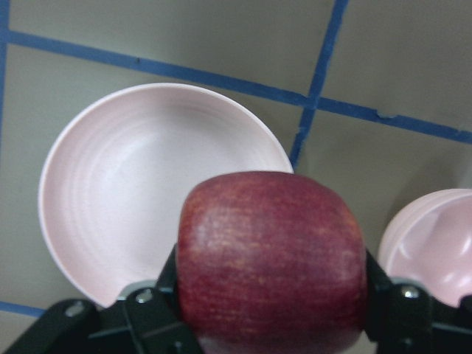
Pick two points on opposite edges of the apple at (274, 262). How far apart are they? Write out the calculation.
True size: about 6.4 cm
Endpoints: (176, 262), (364, 262)
Apparent size = 364 - 176 = 188 px
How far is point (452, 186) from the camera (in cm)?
29.8
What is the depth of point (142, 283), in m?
0.118
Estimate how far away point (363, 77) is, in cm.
27.0
